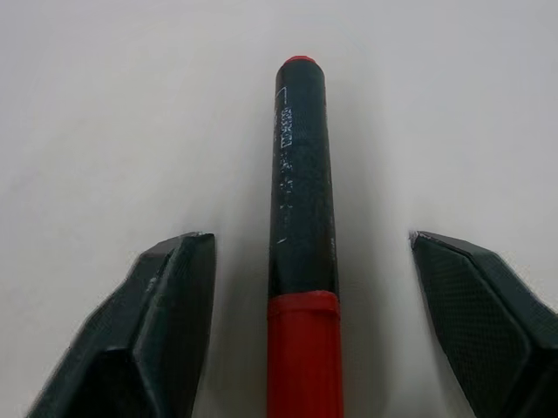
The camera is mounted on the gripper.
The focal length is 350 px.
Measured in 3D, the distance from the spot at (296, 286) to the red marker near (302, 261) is 0.006 m.
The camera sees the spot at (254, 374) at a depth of 0.084 m.
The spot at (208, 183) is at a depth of 0.116 m.
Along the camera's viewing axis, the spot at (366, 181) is 0.114 m out.
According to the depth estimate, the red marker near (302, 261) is 0.081 m from the camera.
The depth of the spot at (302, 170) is 0.094 m.
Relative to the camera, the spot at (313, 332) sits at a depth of 0.073 m.
